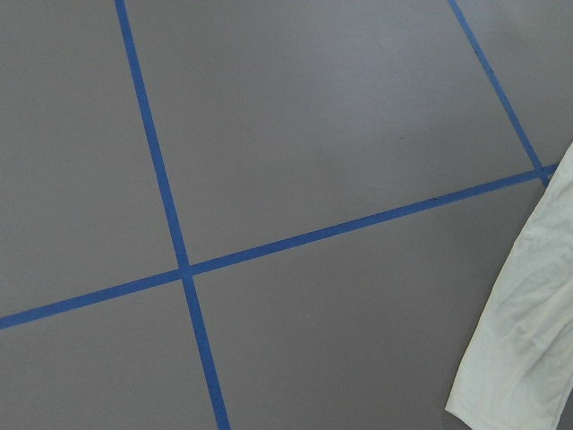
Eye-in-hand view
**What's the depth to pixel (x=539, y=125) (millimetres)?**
485 millimeters

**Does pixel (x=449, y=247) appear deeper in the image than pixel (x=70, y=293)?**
Yes

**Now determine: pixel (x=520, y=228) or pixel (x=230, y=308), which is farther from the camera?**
Pixel (x=520, y=228)

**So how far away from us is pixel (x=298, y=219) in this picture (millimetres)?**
413 millimeters

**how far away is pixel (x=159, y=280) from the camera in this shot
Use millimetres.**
378 millimeters

